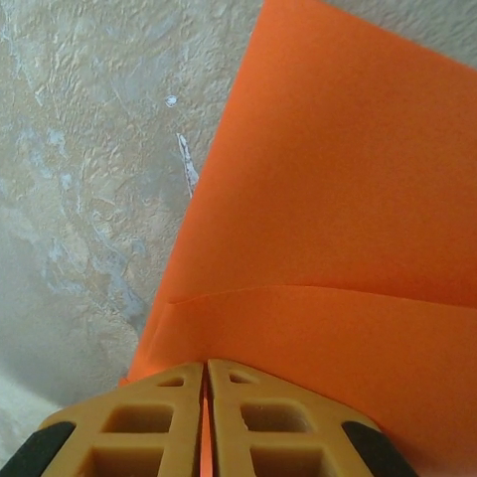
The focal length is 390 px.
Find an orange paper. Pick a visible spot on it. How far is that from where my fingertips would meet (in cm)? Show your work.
Where the fingertips would meet: pixel (210, 377), depth ≈ 9.4 cm
Orange paper: pixel (350, 257), depth ≈ 6.1 cm
Ahead = object depth − fingertip depth = 6.1 − 9.4 = -3.3 cm
Right of the fingertips ≈ 2.2 cm
Down from the fingertips ≈ -3.0 cm
Distance = √(ahead² + right² + down²) = √((-3.3)² + 2.2² + (-3.0)²) = 5.0 cm
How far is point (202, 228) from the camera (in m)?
0.075
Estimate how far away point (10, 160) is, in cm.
10.5
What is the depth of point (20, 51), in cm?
8.7
